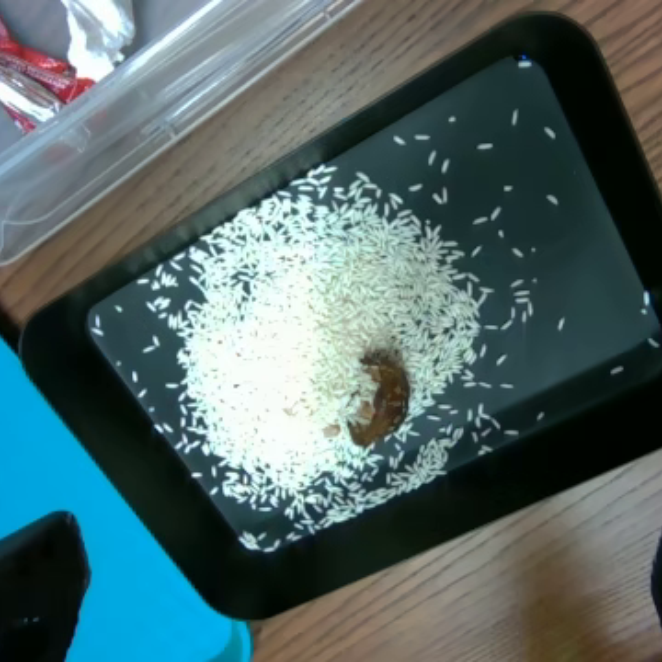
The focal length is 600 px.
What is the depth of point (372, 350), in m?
0.290
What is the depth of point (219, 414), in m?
0.309
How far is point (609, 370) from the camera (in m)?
0.292
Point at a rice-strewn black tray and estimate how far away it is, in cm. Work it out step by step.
Location: (615, 368)
Edges: (281, 160), (499, 516)
Size in the image = √((499 - 281)² + (516 - 160)²) = 417 px
Physical size ≈ 19.4 cm
Depth = focal length × physical size / size in the image = 600 × 19.4 / 417 = 27.9 cm
